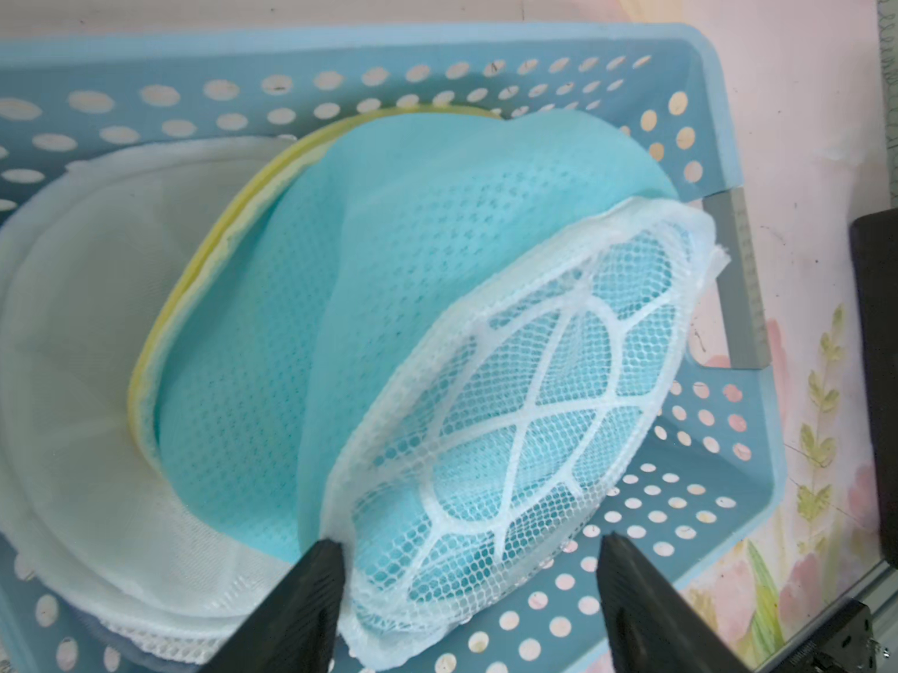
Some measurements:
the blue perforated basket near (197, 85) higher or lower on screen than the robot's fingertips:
higher
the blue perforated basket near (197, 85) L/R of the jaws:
left
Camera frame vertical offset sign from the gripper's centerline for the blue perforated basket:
up
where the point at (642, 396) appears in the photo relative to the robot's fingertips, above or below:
above
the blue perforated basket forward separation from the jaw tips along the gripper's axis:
64 mm
